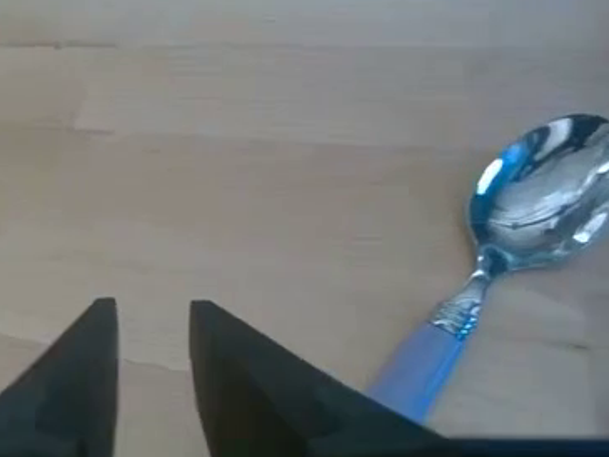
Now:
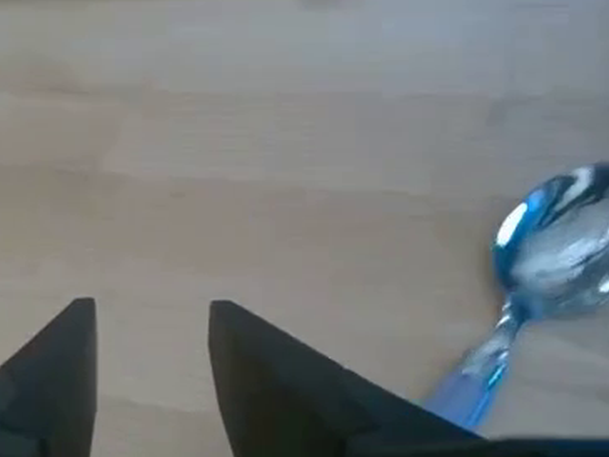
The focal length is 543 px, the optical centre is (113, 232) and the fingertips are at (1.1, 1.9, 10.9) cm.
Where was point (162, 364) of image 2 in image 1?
[136, 322]
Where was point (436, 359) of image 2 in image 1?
[408, 311]
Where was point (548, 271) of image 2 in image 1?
[523, 222]
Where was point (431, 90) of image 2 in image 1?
[414, 42]
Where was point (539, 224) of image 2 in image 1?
[518, 175]
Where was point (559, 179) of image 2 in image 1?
[539, 130]
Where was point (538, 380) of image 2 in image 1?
[507, 332]
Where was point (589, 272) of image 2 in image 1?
[565, 223]
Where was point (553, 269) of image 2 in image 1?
[528, 220]
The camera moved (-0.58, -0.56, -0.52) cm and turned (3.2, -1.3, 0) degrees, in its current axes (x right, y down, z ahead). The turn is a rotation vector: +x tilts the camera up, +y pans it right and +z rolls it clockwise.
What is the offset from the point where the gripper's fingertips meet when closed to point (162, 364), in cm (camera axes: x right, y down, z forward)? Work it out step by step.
Match in image 1: (136, 322)
Lens distortion: small, but there's too little parallax to triangulate reliably
Depth: about 19.4 cm
Right of the camera = (x - centre x) * depth / focal length = (162 - 113) * 19.4 / 543 = 1.8 cm
Down from the camera = (y - centre y) * depth / focal length = (364 - 232) * 19.4 / 543 = 4.7 cm
From the fingertips = (right, down, depth) - fingertips = (1.8, 4.7, 19.4) - (1.1, 1.9, 10.9) = (0.7, 2.8, 8.5) cm
Between the fingers? no
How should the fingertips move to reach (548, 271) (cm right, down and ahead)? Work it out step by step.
Match in image 1: (523, 222)
Lens distortion: small
Corrected for the turn = (523, 222) rotated by (-3.2, 1.3, 0) degrees = (543, 252)
Shift in y = 252 - 271 = -19 px
Pixels from centre = 252 - 232 = 20 px
Depth = (focal length * move down - pixels from centre * move ahead) / shift = (543 * (-0.56) - 20 * (-0.52)) / (-19) = (-304.08 - (-10.4)) / (-19) = -293.68 / (-19) = 15.5 cm
Right of the camera: about 12.6 cm
Down from the camera: about 1.1 cm
From the fingertips = (right, down, depth) - fingertips = (12.6, 1.1, 15.5) - (1.1, 1.9, 10.9) = (11.5, -0.8, 4.6) cm
Between the fingers? no
